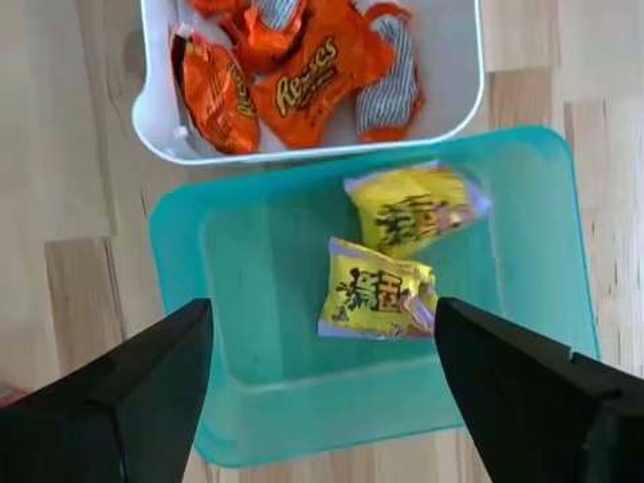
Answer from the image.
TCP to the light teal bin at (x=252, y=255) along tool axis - 138 millimeters
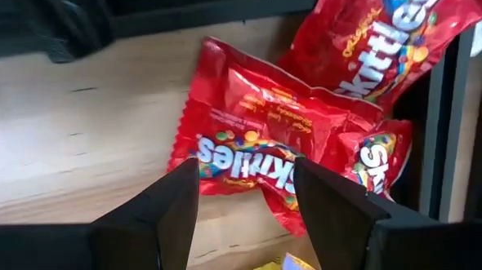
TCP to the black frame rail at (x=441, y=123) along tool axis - 23 millimeters
